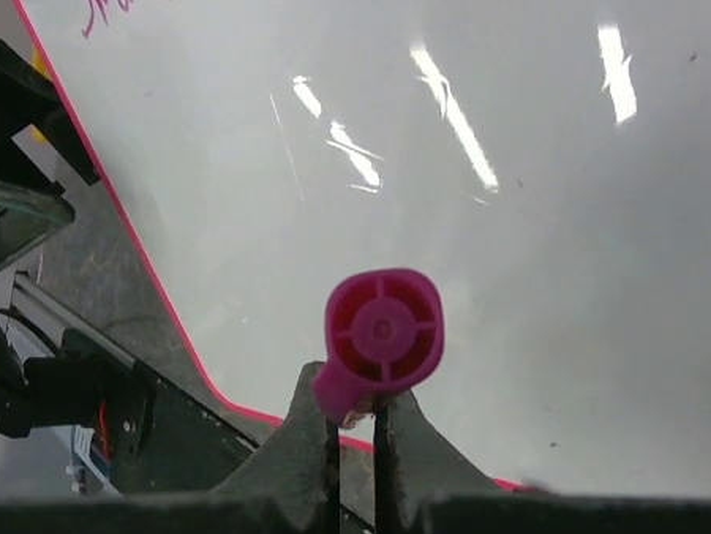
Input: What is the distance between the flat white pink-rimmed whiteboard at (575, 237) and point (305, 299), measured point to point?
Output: about 13.9 centimetres
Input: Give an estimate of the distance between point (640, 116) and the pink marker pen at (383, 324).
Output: about 10.3 centimetres
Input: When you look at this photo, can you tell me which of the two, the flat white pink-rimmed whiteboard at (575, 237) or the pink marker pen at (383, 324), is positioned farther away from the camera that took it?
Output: the flat white pink-rimmed whiteboard
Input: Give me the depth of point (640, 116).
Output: about 14.3 centimetres
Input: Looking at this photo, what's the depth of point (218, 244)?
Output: about 30.6 centimetres
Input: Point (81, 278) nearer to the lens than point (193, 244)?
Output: no
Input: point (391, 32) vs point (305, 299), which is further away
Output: point (305, 299)
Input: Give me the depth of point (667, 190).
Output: about 14.7 centimetres
